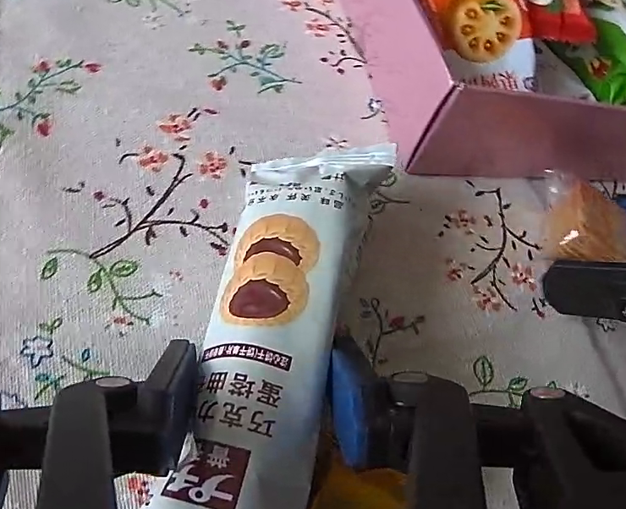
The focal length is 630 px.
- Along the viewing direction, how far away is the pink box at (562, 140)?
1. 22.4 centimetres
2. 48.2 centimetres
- 1.
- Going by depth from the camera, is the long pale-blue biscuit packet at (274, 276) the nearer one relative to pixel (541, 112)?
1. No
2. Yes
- 2.
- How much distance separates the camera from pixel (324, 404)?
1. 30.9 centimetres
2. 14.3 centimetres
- 2.
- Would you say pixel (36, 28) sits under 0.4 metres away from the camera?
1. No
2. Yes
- 2.
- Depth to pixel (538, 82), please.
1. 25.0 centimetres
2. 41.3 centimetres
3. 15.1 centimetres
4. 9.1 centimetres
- 1.
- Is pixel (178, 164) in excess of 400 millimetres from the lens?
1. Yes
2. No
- 2.
